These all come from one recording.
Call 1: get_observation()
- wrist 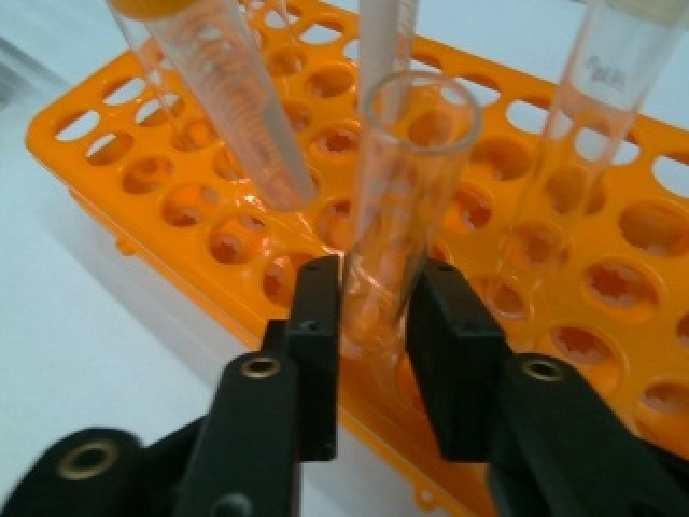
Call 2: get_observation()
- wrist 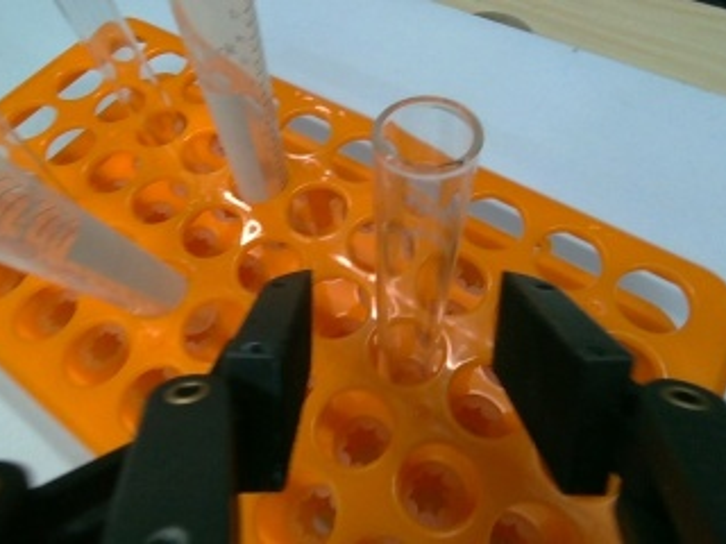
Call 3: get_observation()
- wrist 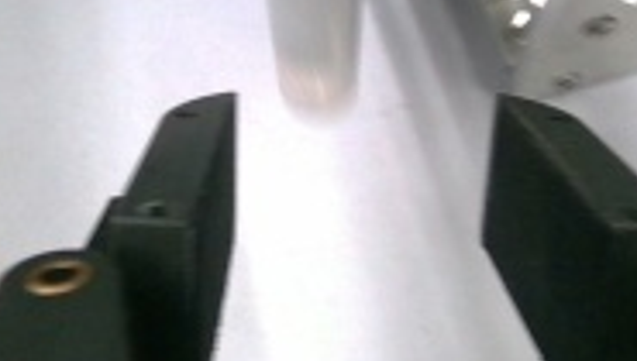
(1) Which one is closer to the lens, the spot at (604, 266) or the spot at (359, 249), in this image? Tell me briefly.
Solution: The spot at (604, 266) is nearer.
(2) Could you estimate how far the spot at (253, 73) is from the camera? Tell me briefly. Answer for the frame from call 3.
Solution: The spot at (253, 73) sits about 9.3 inches away.
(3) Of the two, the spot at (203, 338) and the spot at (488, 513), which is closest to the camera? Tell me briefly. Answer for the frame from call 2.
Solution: Going with the spot at (488, 513).
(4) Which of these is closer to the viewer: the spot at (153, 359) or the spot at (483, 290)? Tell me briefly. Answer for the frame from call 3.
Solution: Looks like the spot at (153, 359).
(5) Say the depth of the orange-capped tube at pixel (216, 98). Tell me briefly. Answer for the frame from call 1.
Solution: Depth: 3.6 inches.
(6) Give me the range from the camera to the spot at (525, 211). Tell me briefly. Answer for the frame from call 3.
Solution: Approximately 3.6 inches.
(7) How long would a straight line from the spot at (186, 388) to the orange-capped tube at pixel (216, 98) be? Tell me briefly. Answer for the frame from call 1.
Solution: About 4.2 inches, straight-line.
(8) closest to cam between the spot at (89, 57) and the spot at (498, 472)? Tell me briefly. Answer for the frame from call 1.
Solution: The spot at (498, 472) is closer.
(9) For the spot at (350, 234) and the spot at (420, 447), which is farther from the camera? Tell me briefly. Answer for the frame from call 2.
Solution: Looks like the spot at (350, 234).
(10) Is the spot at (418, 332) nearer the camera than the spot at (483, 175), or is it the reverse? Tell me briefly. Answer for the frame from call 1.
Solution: The spot at (418, 332).
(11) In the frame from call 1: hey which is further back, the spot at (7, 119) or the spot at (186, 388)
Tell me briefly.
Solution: the spot at (7, 119)
